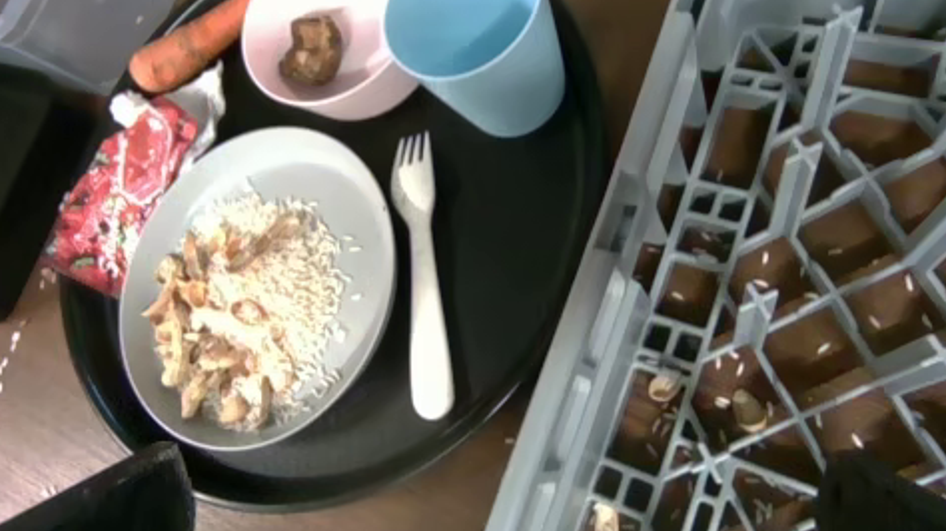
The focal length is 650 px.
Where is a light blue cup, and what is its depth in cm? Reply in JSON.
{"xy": [472, 38], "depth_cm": 34.0}
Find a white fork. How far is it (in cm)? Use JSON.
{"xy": [414, 166], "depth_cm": 36.1}
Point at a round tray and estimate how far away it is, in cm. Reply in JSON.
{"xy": [521, 186], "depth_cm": 34.7}
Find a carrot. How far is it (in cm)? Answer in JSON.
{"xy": [174, 56], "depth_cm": 43.4}
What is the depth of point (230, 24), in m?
0.43
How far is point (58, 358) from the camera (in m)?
0.43
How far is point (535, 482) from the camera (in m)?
0.21
